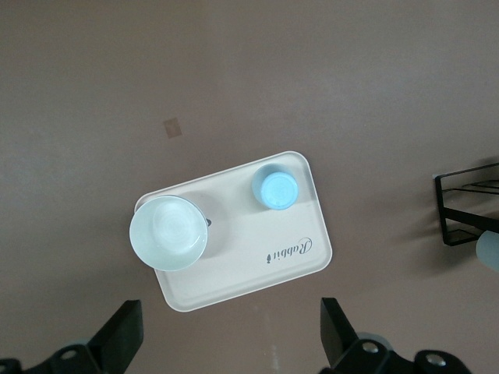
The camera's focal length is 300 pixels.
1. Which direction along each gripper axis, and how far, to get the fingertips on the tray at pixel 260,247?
Right: 2.5 cm, down: 7.1 cm and forward: 36.6 cm
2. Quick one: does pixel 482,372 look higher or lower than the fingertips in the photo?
Lower
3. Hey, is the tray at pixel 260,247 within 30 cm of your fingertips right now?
No
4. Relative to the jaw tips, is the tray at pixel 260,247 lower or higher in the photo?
Higher
